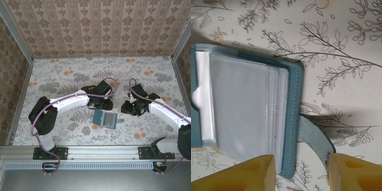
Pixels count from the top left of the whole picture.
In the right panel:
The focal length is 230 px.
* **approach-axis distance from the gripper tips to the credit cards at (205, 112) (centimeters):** 11.2
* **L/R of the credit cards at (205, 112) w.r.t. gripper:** left
